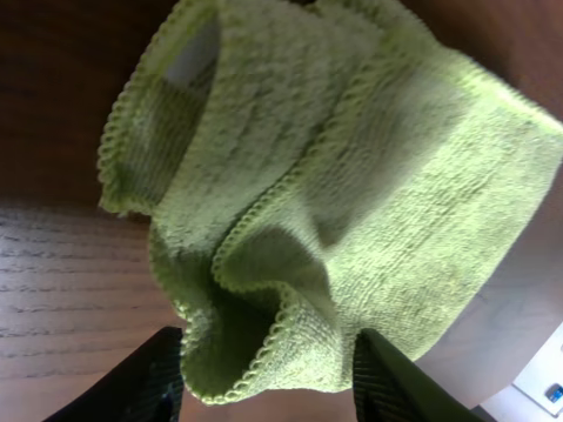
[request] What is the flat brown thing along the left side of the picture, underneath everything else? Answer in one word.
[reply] Table
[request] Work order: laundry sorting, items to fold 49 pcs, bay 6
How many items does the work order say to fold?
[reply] The work order says to fold 49 pcs.
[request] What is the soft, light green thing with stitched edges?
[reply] A folded cloth
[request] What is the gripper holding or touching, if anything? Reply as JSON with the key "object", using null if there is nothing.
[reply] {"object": "cloth"}
[request] What's the camera depth reading for the point at [315, 195]? Roughly is fine.
[reply] roughly 100 millimeters
[request] Which is closest to the camera between the point at [289, 372] and the point at [216, 18]?
[reply] the point at [216, 18]
[request] Checking: how far is the point at [260, 269] from my camera right now? Roughly is fine.
[reply] roughly 100 millimeters
